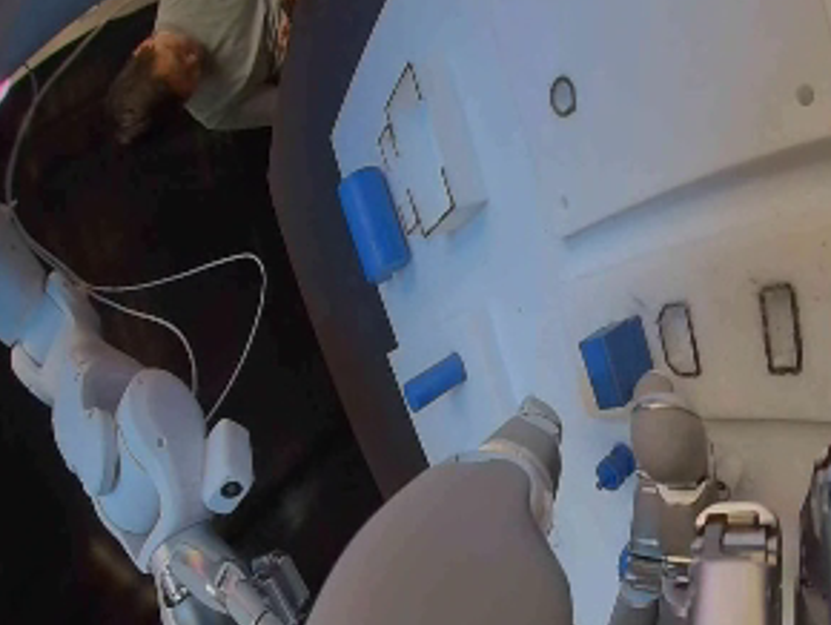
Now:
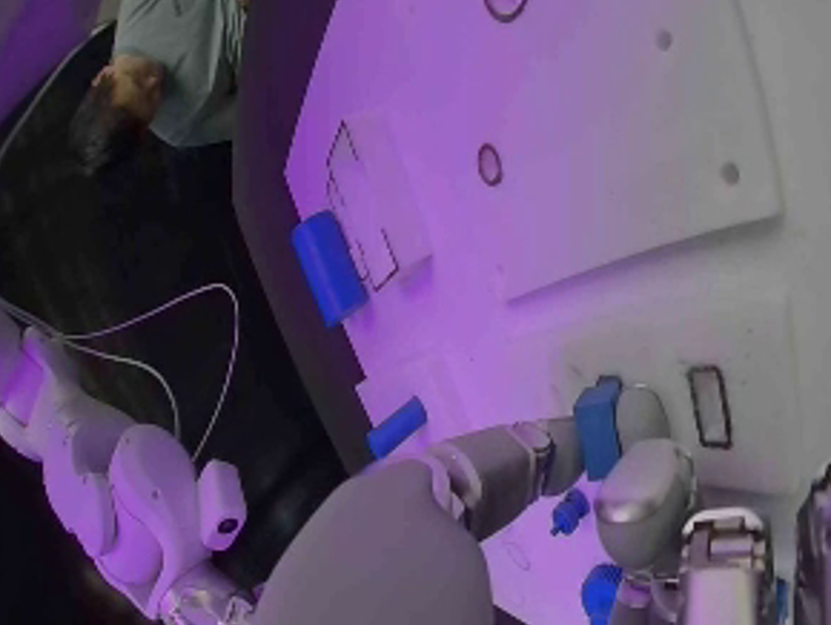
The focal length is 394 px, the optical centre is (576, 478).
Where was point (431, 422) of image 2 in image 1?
[470, 380]
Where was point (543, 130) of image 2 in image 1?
[622, 60]
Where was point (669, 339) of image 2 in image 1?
[740, 260]
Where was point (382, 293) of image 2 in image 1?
[430, 242]
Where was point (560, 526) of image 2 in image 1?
[604, 481]
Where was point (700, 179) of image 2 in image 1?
[776, 101]
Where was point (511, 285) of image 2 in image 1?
[576, 216]
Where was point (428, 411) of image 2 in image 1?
[467, 368]
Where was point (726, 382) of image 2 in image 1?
[798, 300]
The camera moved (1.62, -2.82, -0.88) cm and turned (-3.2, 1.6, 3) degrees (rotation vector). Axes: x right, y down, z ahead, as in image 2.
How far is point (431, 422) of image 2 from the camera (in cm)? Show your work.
Match in image 1: (470, 380)
Lens distortion: too large to triangulate
Depth ≈ 23.7 cm
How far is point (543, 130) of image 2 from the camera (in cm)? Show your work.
Match in image 1: (622, 60)
Lens distortion: too large to triangulate
Depth ≈ 10.0 cm
